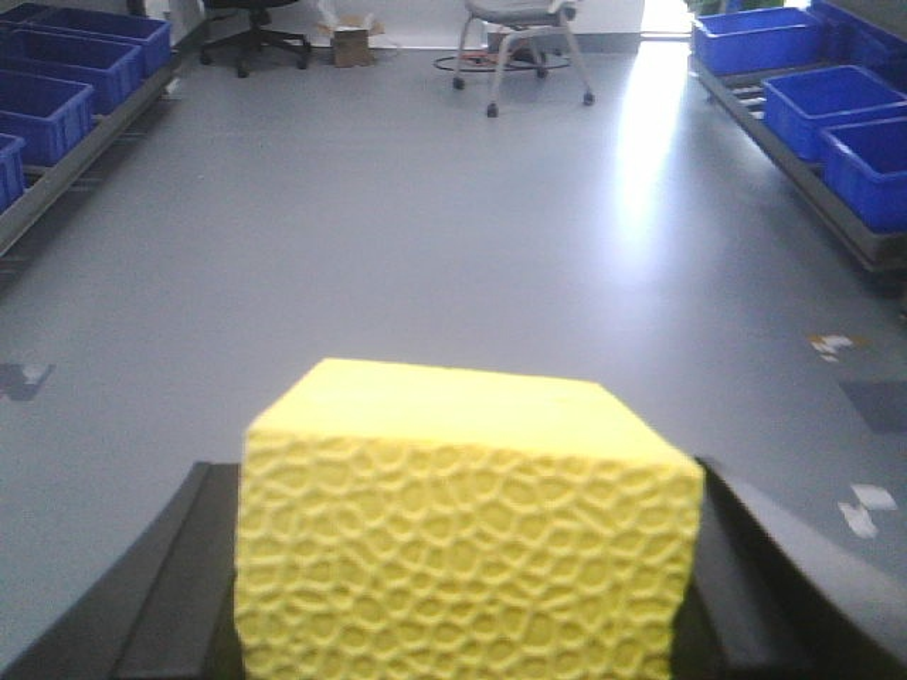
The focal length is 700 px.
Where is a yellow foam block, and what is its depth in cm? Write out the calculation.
Position in the image: (468, 526)
Edges: (237, 519), (699, 519)
Size in the image = 699 - 237 = 462 px
Actual size ≈ 5.4 cm
Depth = focal length × actual size / size in the image = 700 × 5.4 / 462 = 8.2 cm
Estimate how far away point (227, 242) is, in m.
2.315
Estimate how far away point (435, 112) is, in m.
3.369
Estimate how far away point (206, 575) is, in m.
0.088
